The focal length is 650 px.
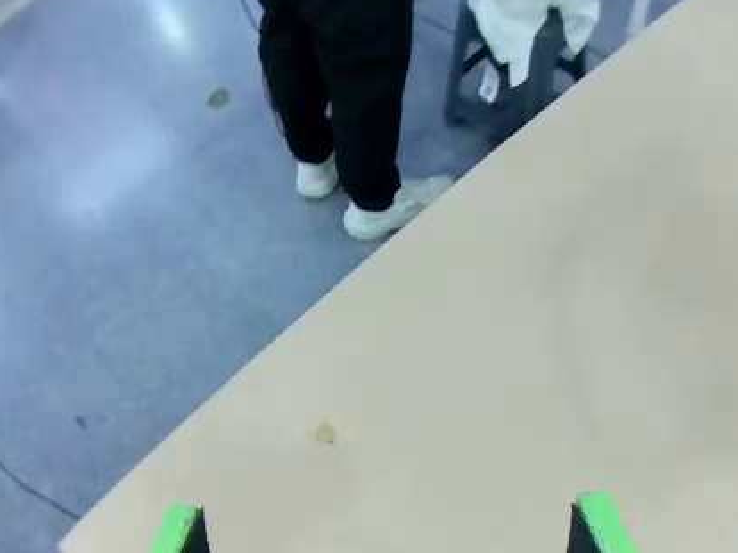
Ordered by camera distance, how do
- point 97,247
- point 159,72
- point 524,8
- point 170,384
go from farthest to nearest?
1. point 159,72
2. point 97,247
3. point 170,384
4. point 524,8

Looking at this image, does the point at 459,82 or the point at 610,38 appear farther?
the point at 610,38

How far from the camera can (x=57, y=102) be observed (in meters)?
2.251

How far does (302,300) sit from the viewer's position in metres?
1.648

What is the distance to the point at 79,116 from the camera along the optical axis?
7.142 ft

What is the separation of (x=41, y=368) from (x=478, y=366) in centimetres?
151.4

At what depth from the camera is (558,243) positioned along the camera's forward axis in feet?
1.997

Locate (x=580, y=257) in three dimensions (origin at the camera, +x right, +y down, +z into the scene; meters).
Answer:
(0.202, -0.020, 0.598)

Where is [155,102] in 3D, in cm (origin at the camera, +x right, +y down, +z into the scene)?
(-74.4, -61.8, 213.4)

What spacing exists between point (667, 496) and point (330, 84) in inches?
40.73

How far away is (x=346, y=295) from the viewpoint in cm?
60.9

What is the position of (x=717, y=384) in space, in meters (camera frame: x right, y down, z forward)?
(0.313, 0.092, 0.517)

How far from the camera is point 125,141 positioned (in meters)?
2.057

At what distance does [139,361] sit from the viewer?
5.325 ft

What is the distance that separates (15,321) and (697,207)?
182.8cm

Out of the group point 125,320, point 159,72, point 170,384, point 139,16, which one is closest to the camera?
point 170,384

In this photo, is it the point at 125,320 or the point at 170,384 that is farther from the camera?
the point at 125,320

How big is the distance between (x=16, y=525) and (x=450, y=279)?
4.758ft

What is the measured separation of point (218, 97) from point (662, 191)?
1750 millimetres

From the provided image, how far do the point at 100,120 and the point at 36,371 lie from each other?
3.138 ft

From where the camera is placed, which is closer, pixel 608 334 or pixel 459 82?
pixel 608 334

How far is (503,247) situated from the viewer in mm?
615

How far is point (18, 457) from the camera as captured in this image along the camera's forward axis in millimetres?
1527
